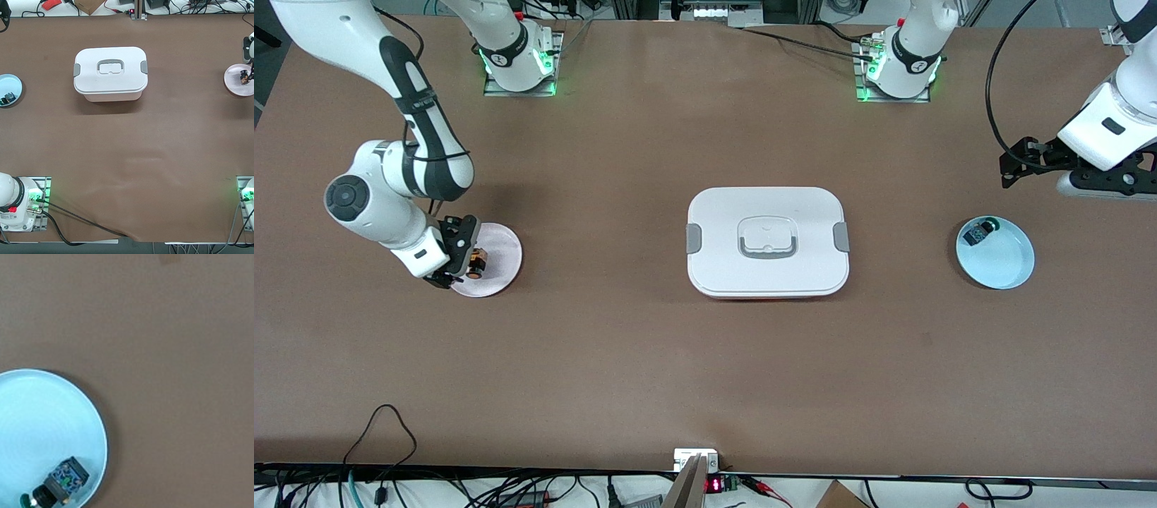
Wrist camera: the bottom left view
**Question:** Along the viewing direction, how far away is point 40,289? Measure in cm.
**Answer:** Roughly 58cm.

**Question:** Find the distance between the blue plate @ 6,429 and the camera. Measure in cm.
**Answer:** 60cm from the camera.

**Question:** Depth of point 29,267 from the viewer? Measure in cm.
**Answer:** About 58cm.

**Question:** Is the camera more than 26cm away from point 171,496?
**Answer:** Yes.

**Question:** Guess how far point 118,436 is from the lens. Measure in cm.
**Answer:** That's 58cm.

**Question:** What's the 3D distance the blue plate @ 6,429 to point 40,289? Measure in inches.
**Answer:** Straight line: 7in.

